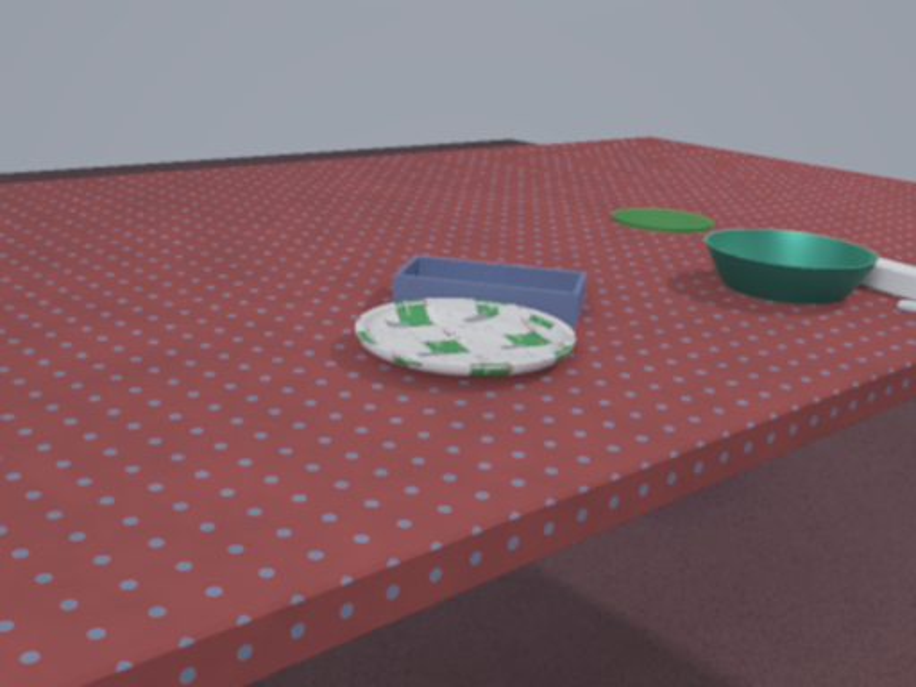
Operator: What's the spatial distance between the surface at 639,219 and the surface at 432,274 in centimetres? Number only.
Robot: 34.9
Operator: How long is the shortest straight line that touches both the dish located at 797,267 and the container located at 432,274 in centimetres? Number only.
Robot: 11.8
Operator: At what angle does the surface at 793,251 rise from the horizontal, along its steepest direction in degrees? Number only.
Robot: 61
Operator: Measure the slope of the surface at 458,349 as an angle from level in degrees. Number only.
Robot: 0
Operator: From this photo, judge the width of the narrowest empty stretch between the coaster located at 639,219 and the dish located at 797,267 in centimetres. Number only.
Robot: 13.2
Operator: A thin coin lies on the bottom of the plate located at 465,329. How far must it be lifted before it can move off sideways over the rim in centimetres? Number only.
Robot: 1.0
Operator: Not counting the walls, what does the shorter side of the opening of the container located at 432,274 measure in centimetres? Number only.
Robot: 5.5
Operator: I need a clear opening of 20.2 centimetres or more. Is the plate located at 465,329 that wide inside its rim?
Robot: No.
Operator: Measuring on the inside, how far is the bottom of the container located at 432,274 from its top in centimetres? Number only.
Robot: 1.9
